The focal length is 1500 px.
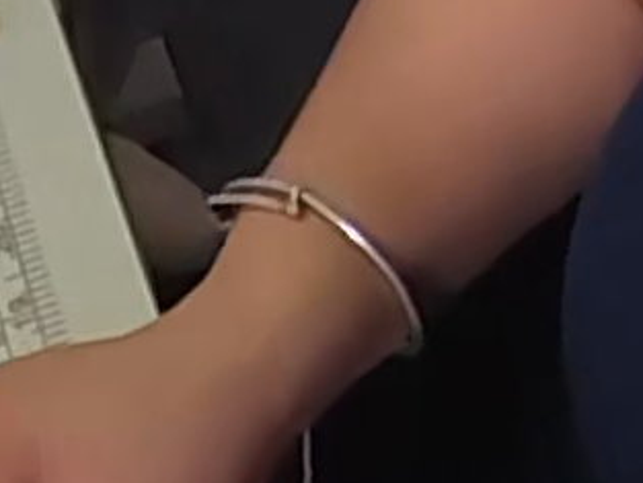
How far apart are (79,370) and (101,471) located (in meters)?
0.026

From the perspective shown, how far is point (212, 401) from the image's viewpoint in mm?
328

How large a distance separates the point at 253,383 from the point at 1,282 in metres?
0.137

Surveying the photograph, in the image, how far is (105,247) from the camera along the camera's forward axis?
0.540 m

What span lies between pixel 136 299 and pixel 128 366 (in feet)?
0.689

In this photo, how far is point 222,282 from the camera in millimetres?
355

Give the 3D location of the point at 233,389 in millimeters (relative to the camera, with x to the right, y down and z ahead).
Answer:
(-19, 32, 330)

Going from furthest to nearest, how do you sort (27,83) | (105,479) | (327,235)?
(27,83)
(327,235)
(105,479)

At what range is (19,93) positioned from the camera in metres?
0.515

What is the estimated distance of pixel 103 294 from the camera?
0.541 metres

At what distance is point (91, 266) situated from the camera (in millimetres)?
539

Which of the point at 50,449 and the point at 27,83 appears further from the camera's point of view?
the point at 27,83

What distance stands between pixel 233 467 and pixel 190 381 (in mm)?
21

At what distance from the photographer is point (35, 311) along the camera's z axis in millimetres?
439

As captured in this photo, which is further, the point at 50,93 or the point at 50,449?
the point at 50,93

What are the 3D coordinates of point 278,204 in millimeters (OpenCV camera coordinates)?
(-11, -9, 366)

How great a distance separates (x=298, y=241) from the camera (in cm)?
35.7

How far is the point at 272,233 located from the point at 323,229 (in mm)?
12

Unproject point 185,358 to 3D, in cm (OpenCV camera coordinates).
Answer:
(-3.0, 2.6, 33.6)

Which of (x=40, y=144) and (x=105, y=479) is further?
(x=40, y=144)

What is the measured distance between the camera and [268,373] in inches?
13.14

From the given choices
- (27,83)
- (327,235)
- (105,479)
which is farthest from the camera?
(27,83)

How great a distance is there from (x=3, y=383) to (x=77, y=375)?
0.053 feet
